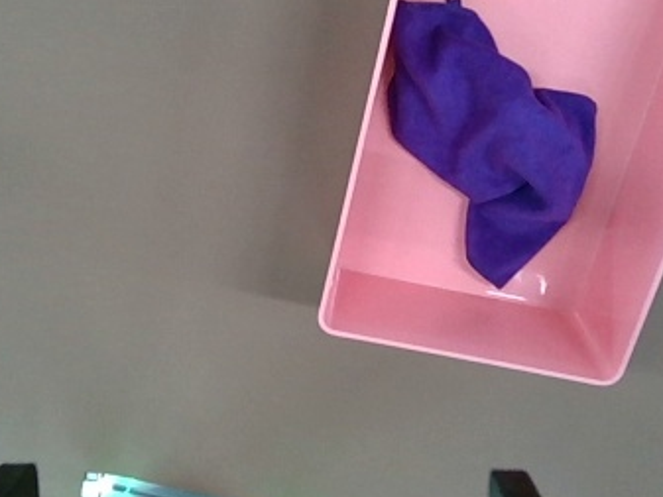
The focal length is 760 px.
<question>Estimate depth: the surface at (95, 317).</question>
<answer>I'd estimate 70 centimeters.</answer>
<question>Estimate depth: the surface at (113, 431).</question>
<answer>I'd estimate 75 centimeters.</answer>
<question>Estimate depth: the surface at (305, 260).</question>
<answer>I'd estimate 67 centimeters.</answer>
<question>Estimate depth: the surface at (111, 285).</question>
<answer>I'd estimate 69 centimeters.</answer>
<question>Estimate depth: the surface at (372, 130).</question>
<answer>I'd estimate 62 centimeters.</answer>
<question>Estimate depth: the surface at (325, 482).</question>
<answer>I'd estimate 77 centimeters.</answer>
